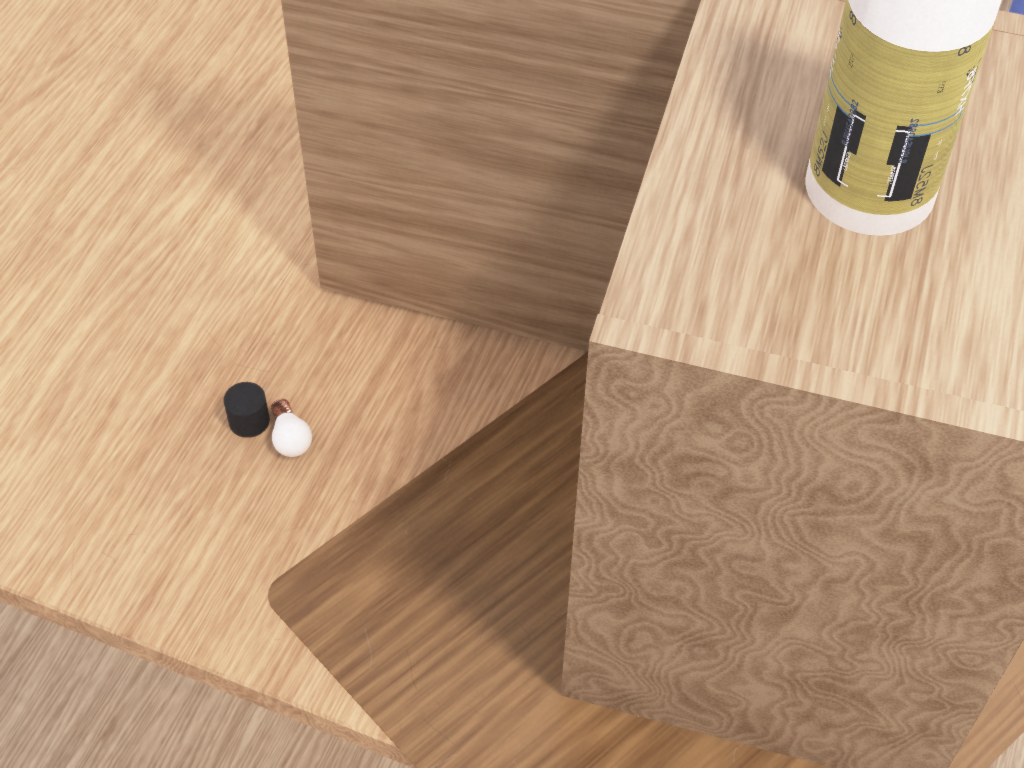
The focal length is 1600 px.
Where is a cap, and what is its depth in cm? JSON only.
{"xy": [246, 409], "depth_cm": 115.4}
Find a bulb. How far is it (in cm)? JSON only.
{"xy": [289, 430], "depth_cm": 114.4}
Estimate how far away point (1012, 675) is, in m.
1.066
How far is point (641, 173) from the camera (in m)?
1.049
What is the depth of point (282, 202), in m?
1.311
